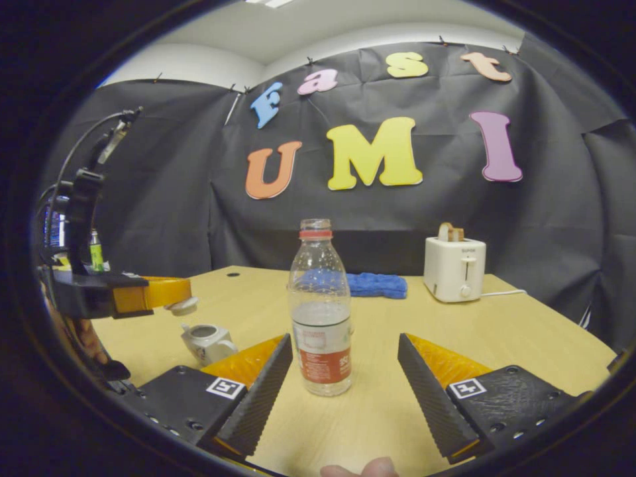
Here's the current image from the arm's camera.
What's the camera depth reading for the teapot lid near (182, 305) in centimetres? Just the number.

19.5

Determine the additional camera distance of the surface at (252, 155) over the surface at (428, 255). In centimetres, please. Just the number.

52.4

Quick one: how much further out is the surface at (345, 230) than the surface at (295, 330) in centimetres? Just the number.

59.3

How distant is the teapot lid near (182, 305) from the surface at (295, 330) in centimetres? Just the number.

13.4

Which one is farther, camera-wise: the surface at (274, 212) or the surface at (200, 208)?

surface at (200, 208)

Could you estimate how far the surface at (196, 239) is from the camera in centimetres? Just the number.

117.3

